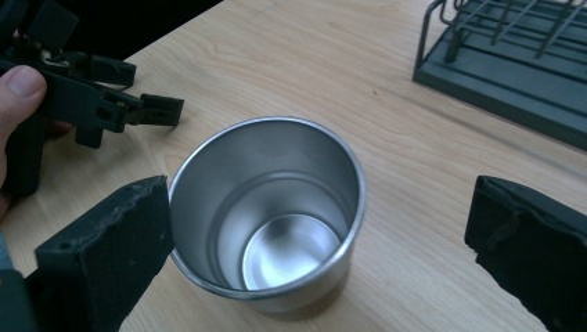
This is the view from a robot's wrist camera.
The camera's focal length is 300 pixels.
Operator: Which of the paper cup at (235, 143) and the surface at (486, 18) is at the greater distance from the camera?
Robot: Not in this picture
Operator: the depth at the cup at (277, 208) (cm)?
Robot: 18.6 cm
